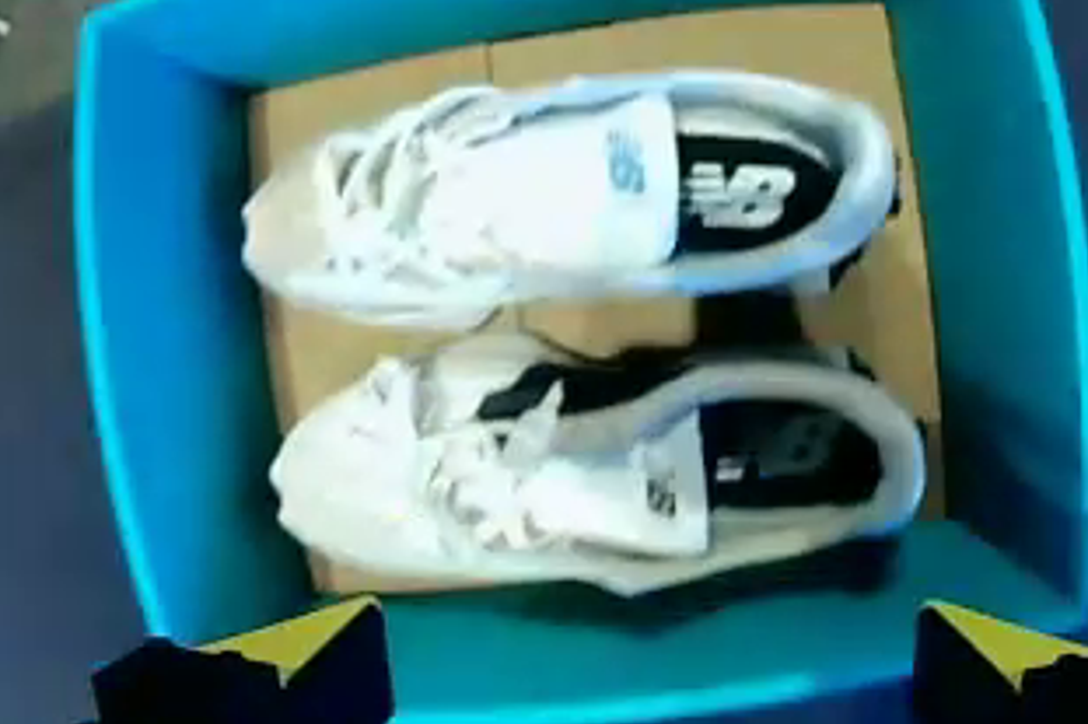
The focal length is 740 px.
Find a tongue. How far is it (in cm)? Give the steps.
Position in the image: (578, 187)
Opposite edges: (544, 117), (555, 267)
Size in pixels = √((555 − 544)² + (267 − 117)²) = 150 px
Actual size ≈ 5.7 cm
Depth = focal length × actual size ÷ size in pixels = 740 × 5.7 ÷ 150 = 28.1 cm
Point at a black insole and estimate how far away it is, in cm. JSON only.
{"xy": [750, 187], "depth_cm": 27.4}
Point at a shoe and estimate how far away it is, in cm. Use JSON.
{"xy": [502, 456], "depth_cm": 27.6}
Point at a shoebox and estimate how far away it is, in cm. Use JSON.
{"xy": [834, 47], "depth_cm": 35.5}
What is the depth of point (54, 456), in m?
0.369
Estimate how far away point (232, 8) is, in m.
0.247
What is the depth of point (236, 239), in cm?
33.8
